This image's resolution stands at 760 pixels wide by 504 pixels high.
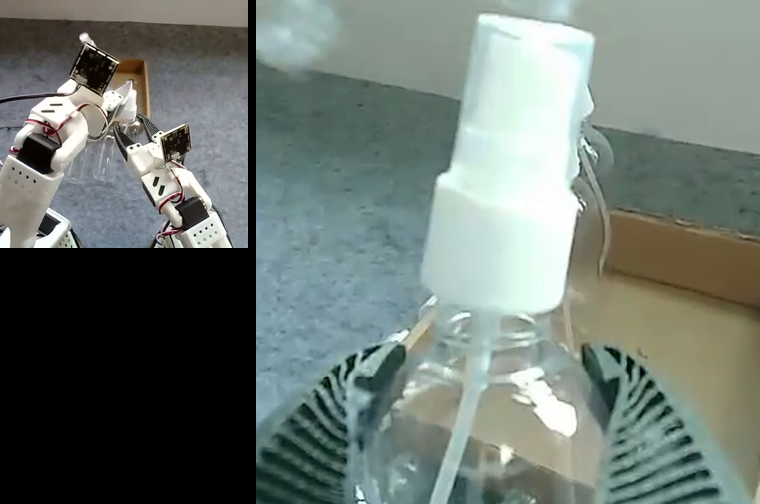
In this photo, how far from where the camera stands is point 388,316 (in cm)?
35.8

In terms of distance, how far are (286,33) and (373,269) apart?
1.170ft

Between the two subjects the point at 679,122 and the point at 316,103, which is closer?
the point at 679,122

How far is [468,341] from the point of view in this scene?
0.10 metres

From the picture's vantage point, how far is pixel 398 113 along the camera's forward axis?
554mm

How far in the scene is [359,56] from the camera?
1.978 ft

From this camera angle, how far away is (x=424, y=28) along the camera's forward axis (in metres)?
0.55

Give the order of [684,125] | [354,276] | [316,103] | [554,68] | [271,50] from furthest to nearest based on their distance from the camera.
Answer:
1. [271,50]
2. [316,103]
3. [684,125]
4. [354,276]
5. [554,68]

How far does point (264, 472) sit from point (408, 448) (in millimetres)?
23

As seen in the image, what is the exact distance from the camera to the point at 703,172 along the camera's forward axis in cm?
44.9

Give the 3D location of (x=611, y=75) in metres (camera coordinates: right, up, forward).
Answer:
(0.077, 0.131, 0.483)

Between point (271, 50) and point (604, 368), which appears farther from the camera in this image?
point (271, 50)

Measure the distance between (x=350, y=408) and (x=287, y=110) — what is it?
52.4 centimetres

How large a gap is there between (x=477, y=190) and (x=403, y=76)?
1.720 ft

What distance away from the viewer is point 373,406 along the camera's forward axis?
105 mm

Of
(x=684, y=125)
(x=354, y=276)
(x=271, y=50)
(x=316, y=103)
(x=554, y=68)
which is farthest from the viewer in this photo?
(x=271, y=50)

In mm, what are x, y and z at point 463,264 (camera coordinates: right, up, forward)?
(-7, -2, 100)

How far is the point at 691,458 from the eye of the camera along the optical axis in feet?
0.29

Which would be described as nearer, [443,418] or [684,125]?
[443,418]

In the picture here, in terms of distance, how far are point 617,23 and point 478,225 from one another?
15.78 inches

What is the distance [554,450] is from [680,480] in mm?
24

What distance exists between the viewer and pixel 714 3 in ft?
1.37

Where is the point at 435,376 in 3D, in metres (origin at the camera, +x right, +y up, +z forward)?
(-0.012, -0.020, 0.108)
